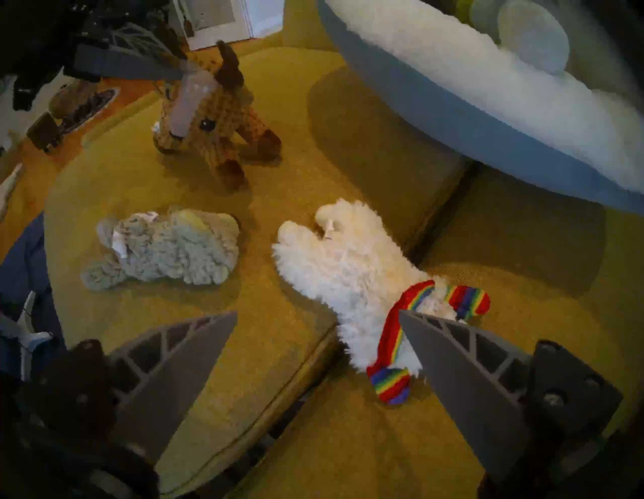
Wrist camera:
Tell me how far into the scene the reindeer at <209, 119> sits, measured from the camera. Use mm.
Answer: About 186 mm.
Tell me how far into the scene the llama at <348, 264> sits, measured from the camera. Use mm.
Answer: About 168 mm.
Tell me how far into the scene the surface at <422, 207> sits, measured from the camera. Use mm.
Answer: About 256 mm.
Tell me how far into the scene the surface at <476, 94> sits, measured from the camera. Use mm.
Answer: About 146 mm.
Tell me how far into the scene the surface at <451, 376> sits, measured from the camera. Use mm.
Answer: About 73 mm.
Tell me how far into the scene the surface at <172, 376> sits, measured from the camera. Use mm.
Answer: About 68 mm.
